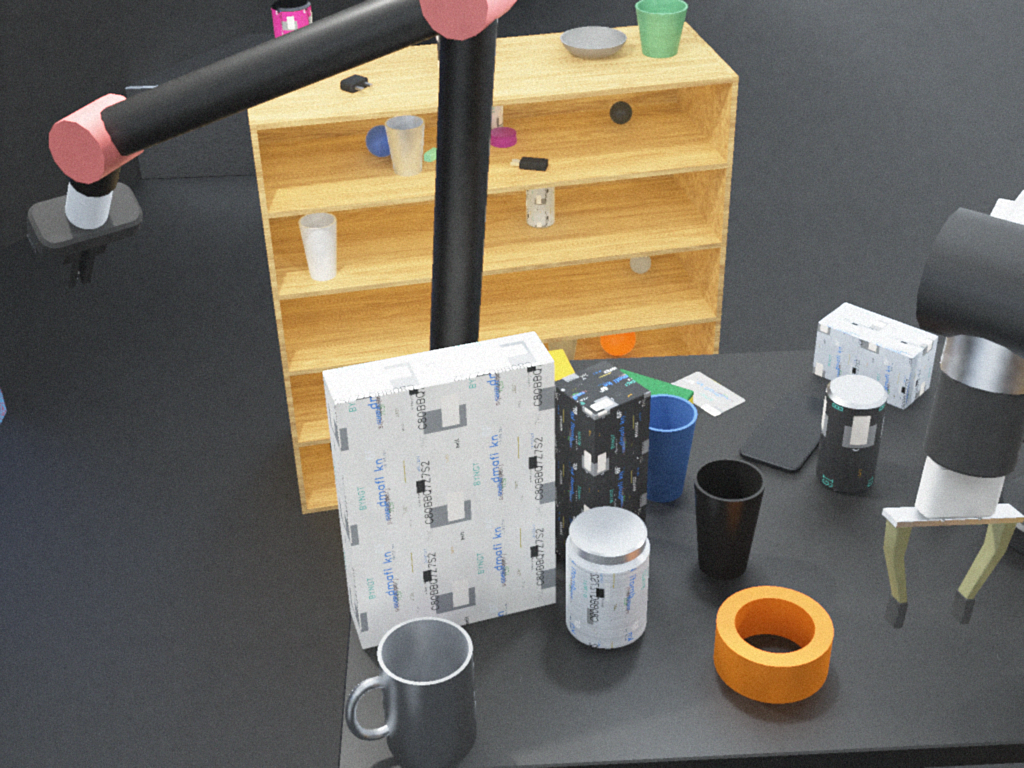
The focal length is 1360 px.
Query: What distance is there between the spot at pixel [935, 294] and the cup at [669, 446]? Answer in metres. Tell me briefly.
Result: About 0.5 meters, straight-line.
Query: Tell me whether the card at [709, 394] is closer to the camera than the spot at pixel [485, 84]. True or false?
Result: False
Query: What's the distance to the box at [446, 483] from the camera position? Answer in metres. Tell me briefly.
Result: Around 1.3 meters.
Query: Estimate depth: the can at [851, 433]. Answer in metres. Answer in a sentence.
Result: The depth is 1.5 meters.
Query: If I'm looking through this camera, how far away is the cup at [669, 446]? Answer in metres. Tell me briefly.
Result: Looks like 1.5 meters.
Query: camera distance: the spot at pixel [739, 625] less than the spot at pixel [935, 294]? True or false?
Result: False
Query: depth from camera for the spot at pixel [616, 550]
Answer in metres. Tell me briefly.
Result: About 1.3 meters.
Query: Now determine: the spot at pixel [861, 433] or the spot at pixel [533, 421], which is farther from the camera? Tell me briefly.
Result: the spot at pixel [861, 433]
